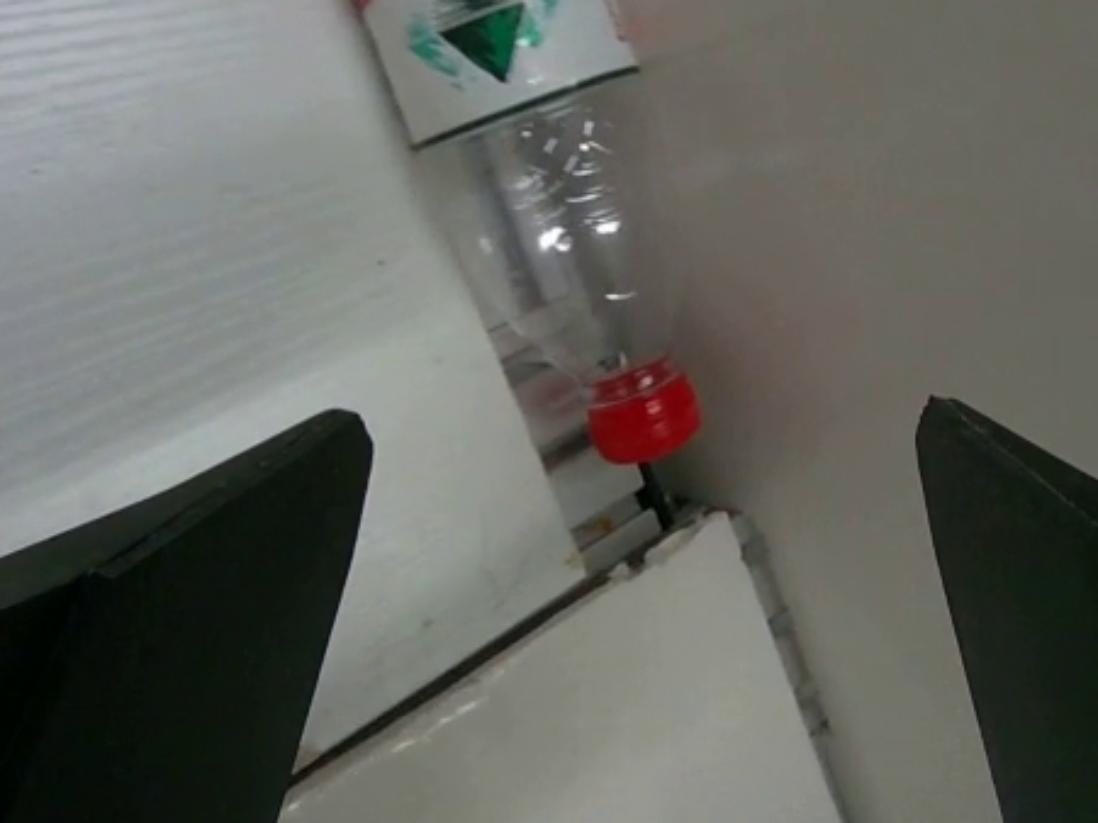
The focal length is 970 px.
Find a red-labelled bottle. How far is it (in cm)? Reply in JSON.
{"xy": [502, 32], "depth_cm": 22.6}
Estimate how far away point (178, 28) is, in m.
0.224
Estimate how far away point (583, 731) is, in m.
0.282
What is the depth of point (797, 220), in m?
0.239
